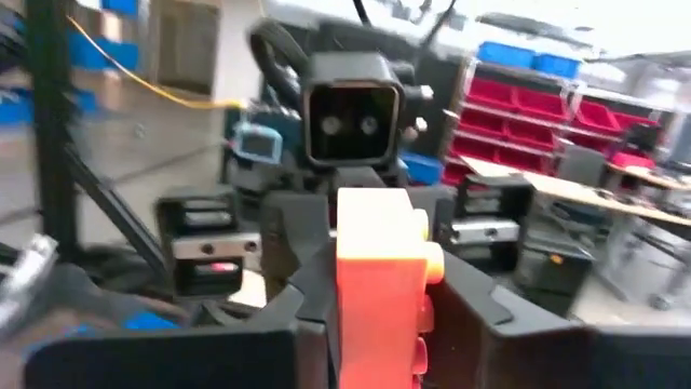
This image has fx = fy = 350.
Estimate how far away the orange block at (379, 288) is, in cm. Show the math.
Real size ≈ 2.0 cm
Edges: (338, 288), (424, 288)
Size in pixels = 424 − 338 = 86 px
Distance from the camera = focal length × real size ÷ size in pixels = 350 × 2.0 ÷ 86 = 8.1 cm
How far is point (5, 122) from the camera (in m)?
2.86
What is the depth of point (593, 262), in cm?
211.8
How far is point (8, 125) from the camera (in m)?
2.88
